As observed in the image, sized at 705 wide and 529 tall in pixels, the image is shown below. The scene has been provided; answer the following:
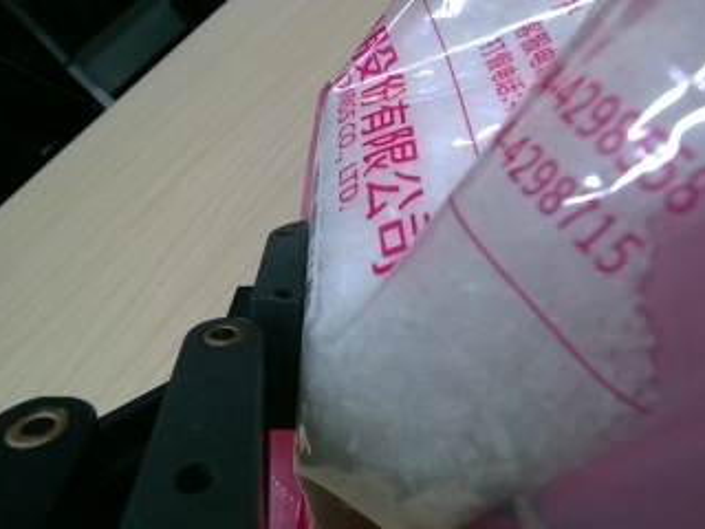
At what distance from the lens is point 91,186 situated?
0.354 meters

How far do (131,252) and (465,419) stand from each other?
0.881 feet

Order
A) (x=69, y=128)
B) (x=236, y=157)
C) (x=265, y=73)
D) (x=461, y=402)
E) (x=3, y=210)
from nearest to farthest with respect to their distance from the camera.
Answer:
(x=461, y=402) < (x=236, y=157) < (x=265, y=73) < (x=3, y=210) < (x=69, y=128)

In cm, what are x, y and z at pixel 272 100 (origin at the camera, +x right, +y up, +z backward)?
(-5.3, 10.9, -31.3)

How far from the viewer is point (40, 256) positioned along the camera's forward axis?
1.076 ft

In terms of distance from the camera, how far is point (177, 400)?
0.060m

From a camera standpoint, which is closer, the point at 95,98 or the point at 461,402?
the point at 461,402

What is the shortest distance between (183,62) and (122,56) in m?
1.224

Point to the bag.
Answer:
(534, 274)

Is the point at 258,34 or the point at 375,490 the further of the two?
the point at 258,34

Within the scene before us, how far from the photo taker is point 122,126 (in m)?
0.390

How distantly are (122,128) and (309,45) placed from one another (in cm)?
17.5

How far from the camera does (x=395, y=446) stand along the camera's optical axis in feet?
0.214

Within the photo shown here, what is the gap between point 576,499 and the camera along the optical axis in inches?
2.29

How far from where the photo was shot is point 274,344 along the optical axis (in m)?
0.082

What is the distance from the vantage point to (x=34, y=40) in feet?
4.232

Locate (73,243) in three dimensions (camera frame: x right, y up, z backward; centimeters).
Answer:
(-19.1, 1.4, -31.9)
